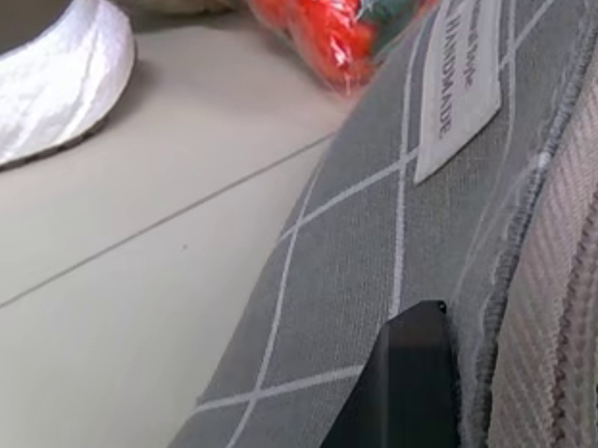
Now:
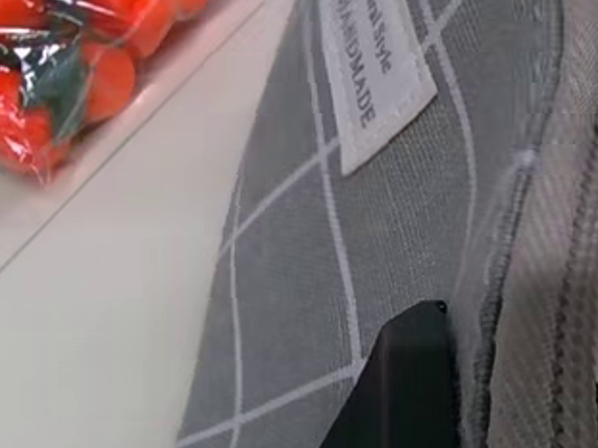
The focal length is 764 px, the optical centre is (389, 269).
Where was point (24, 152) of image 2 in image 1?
[343, 59]
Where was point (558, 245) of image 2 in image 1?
moved
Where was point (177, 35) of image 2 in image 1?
out of view
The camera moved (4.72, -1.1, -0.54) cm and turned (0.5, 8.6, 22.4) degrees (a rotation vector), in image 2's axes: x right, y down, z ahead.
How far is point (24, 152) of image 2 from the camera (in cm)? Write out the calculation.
In image 1: (343, 59)
Lens distortion: small
Without the rotation = (343, 59) rotated by (-0.5, -8.6, -22.4) degrees = (151, 117)
Disparity in x = 151 - 24 = 127 px
Pixels from centre = 151 - 389 = -238 px
Depth = (focal length × move right - pixels from centre × move ahead) / disparity = (764 × 4.72 - (-238) × (-0.54)) / 127 = (3606.08 - 128.52) / 127 = 3477.56 / 127 = 27.4 cm
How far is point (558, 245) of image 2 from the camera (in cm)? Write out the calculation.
In image 1: it moved, so can't triangulate
Depth by eye ≈ 6.9 cm
